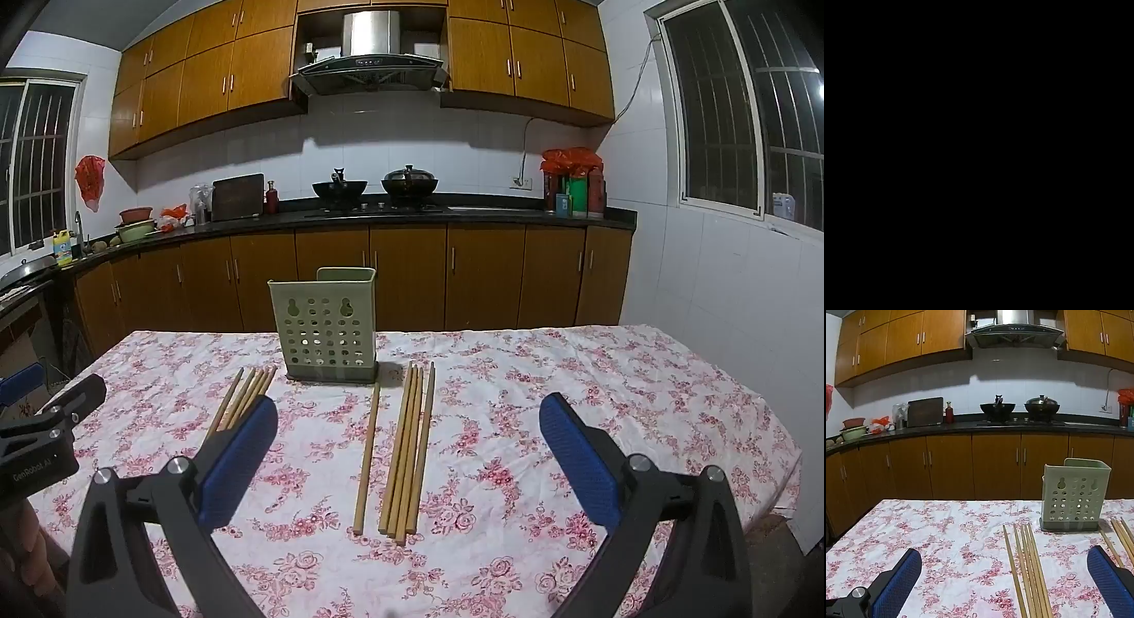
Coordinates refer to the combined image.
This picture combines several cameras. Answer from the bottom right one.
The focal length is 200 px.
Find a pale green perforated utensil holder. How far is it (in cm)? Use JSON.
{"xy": [1073, 498], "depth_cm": 38.0}
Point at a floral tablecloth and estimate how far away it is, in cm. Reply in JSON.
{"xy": [947, 573], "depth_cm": 29.7}
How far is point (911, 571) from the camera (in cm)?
9.7
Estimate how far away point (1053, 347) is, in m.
1.638
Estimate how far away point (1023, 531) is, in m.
0.407
